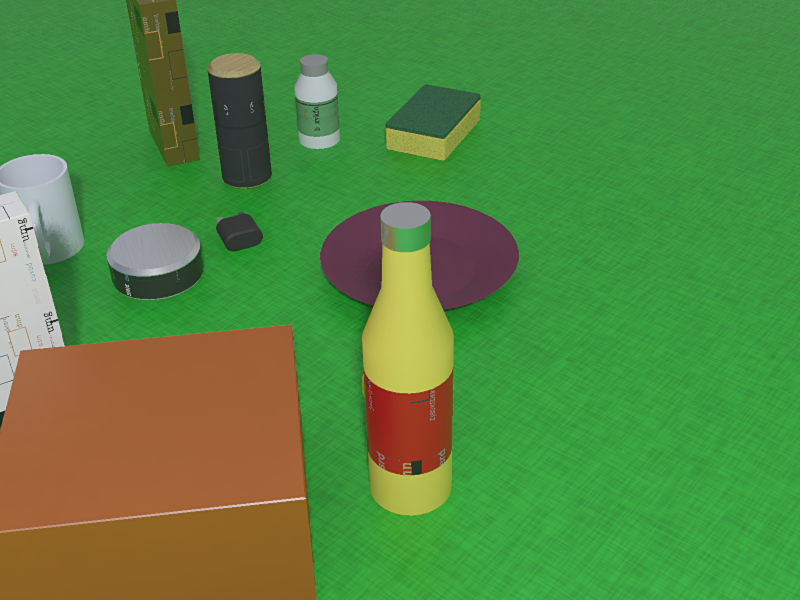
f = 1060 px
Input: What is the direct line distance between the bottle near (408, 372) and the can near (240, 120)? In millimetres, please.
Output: 487 mm
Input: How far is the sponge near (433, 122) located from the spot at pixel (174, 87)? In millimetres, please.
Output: 280 mm
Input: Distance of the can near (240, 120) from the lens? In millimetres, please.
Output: 1068 mm
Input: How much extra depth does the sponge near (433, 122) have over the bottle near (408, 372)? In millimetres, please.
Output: 493 mm
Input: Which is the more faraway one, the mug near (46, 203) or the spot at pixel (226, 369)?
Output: the mug near (46, 203)
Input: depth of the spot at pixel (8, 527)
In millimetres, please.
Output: 618 mm
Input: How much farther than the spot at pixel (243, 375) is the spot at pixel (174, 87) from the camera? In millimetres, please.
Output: 391 mm
